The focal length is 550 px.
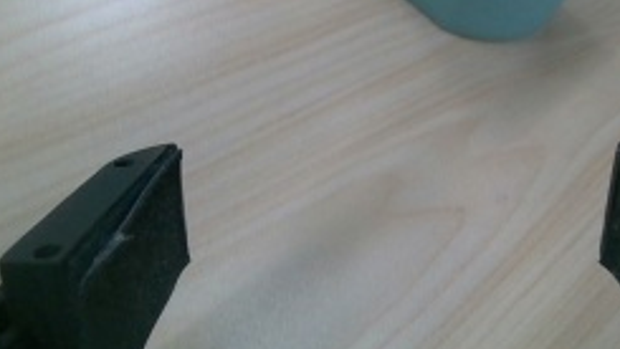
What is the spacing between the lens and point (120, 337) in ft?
0.250

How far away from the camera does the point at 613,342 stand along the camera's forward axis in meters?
0.147

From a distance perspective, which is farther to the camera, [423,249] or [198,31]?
[198,31]

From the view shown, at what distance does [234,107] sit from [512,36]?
0.112 m

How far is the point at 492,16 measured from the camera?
0.643 feet

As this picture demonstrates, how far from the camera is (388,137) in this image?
0.578 feet

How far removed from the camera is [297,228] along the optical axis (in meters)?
0.154

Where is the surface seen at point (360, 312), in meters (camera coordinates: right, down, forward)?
(0.013, 0.035, 0.144)

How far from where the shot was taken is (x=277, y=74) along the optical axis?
0.185m

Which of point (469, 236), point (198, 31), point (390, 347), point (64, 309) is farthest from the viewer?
point (198, 31)

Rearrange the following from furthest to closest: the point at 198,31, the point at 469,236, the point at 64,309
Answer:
1. the point at 198,31
2. the point at 469,236
3. the point at 64,309

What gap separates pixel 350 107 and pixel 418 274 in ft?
0.198

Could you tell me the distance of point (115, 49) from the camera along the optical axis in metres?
0.182

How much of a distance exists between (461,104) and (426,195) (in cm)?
4.2

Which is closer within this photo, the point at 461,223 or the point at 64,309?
the point at 64,309

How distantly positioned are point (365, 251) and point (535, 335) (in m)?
0.050

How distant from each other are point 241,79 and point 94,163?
0.053 meters

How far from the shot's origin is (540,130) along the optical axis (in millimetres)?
187

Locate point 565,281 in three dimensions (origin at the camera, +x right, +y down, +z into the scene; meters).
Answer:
(0.074, 0.031, 0.156)

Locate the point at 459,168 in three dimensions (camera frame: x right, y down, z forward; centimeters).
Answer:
(4.8, -0.2, 17.3)

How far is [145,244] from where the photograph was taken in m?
0.083

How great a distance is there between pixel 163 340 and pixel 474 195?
97 millimetres

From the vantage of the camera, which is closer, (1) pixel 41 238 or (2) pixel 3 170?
(1) pixel 41 238
